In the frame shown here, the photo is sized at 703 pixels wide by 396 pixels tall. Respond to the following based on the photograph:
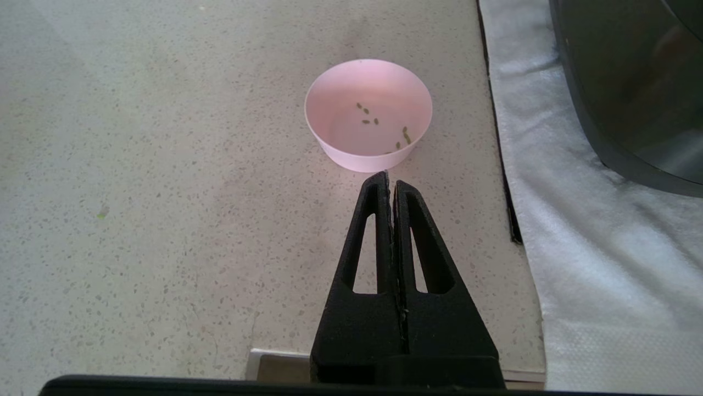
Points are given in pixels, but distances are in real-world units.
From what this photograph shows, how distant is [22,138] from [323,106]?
1.032 ft

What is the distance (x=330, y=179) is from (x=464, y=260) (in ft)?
0.461

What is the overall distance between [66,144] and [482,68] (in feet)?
1.507

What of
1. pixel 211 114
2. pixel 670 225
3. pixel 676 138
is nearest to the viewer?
pixel 676 138

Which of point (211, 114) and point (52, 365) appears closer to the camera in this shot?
point (52, 365)

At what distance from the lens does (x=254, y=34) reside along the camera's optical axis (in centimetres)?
44.2

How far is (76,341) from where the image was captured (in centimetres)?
27.1

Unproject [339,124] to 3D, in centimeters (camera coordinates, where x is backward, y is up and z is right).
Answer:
(-36.6, 7.9, -1.3)

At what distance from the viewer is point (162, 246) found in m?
0.306

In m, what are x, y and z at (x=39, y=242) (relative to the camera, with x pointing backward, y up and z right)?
(-0.309, -0.036, -0.275)

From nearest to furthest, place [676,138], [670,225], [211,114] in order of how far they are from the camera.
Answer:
[676,138] → [670,225] → [211,114]

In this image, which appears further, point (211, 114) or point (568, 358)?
point (211, 114)

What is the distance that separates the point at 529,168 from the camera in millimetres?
335

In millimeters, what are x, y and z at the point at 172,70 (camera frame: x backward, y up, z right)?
(-409, 152, -208)

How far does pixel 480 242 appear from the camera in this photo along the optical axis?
0.309 metres

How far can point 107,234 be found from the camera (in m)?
0.313

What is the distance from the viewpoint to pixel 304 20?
456 mm

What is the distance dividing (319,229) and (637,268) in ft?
0.871

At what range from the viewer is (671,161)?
257 mm

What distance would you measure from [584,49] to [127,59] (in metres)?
0.472

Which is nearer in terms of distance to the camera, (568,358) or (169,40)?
(568,358)

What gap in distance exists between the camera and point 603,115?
10.41 inches

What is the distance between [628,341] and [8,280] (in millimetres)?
497
